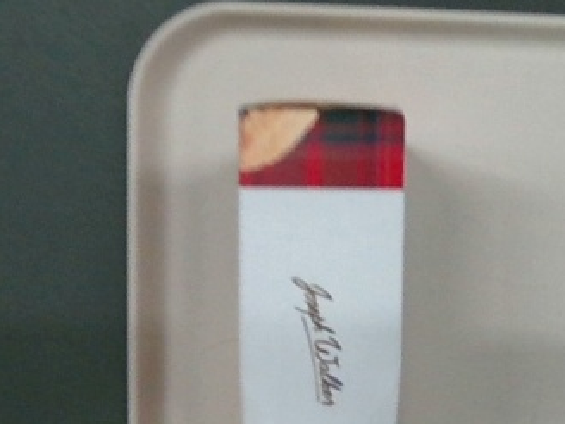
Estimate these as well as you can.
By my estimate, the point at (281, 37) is 23 cm from the camera.
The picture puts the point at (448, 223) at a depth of 23 cm.
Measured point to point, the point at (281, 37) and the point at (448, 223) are 8 cm apart.
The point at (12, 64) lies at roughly 25 cm from the camera.
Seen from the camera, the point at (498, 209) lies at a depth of 23 cm.
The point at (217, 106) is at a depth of 24 cm.
